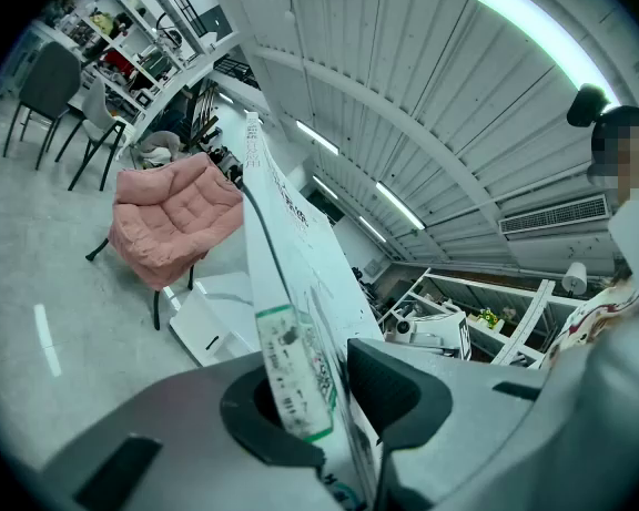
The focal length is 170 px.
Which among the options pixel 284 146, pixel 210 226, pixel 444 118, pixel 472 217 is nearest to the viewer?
pixel 210 226

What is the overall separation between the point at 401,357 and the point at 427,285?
119.93 inches

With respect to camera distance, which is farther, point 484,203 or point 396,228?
point 396,228

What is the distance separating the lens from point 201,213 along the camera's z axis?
0.983 metres

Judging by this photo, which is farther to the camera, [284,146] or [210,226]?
[284,146]

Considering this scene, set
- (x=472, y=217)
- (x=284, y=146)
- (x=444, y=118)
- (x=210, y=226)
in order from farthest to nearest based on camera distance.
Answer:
(x=284, y=146)
(x=472, y=217)
(x=444, y=118)
(x=210, y=226)

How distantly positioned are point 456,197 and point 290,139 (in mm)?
4629

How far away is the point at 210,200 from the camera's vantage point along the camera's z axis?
102.8 centimetres

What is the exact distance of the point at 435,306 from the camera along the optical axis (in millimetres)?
1684

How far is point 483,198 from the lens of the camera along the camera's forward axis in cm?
138.8

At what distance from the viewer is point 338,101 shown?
7.168 ft

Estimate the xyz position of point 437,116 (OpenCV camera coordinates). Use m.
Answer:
(1.250, -1.521, 1.257)

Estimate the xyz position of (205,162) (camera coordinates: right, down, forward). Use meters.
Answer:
(-0.835, -0.676, 1.016)

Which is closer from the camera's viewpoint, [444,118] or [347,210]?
[444,118]

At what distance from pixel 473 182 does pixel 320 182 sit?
4.195 m

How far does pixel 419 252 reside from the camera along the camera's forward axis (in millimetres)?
4376

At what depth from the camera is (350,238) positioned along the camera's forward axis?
16.495 feet

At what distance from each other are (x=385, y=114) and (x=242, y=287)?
7.848 feet

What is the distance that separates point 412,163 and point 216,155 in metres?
4.863

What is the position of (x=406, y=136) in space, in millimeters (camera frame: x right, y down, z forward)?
(1176, -1653, 1861)

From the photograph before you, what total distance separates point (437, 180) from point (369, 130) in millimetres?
1343

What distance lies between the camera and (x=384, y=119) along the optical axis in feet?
6.188

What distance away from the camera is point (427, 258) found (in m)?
4.233
